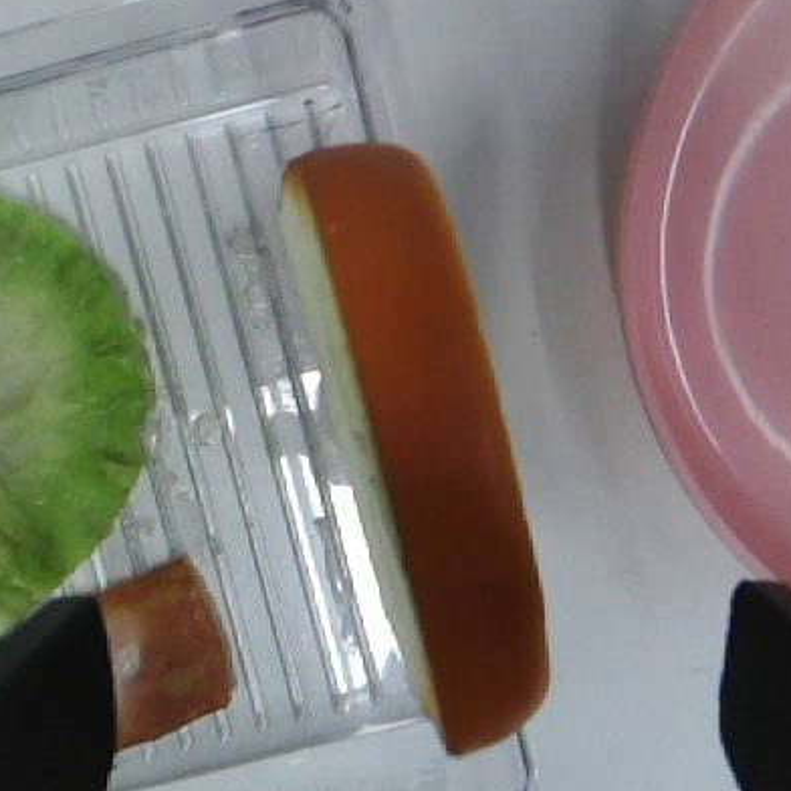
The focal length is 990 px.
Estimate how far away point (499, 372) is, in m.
0.27
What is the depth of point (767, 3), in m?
0.24
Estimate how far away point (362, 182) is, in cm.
13.1
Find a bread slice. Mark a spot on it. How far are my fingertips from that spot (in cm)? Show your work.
Where the fingertips would meet: at (409, 659), depth ≈ 12.1 cm
Bread slice: at (422, 505), depth ≈ 12.8 cm
Forward = object depth - fingertip depth = 12.8 - 12.1 = 0.7 cm
Right of the fingertips ≈ 0.2 cm
Down from the fingertips ≈ -1.8 cm
Total distance = √(forward² + right² + down²) = √(0.7² + 0.2² + (-1.8)²) = 1.9 cm
